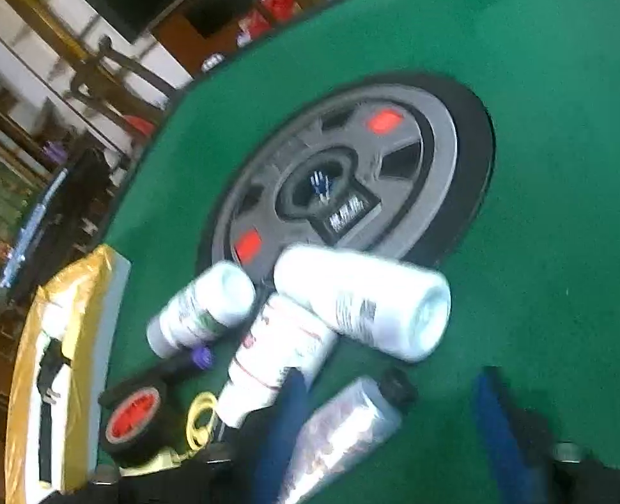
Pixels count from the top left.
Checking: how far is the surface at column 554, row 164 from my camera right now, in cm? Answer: Looks like 16.0 cm.
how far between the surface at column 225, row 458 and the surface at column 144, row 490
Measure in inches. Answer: Somewhere around 0.8 in.
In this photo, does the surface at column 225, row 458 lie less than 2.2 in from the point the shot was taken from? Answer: no
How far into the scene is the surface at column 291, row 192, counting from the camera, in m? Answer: The surface at column 291, row 192 sits about 0.270 m away.
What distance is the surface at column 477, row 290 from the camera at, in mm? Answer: Estimated at 153 mm.
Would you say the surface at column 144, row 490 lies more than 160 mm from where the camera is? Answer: no
